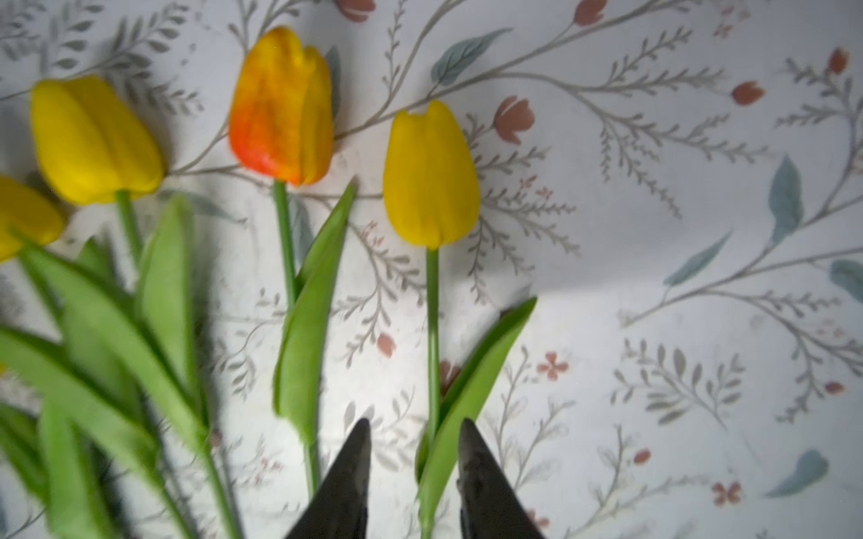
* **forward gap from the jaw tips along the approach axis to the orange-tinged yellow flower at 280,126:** 1.7 inches
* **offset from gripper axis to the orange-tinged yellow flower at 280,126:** 1.8 inches to the left; 3.2 inches up
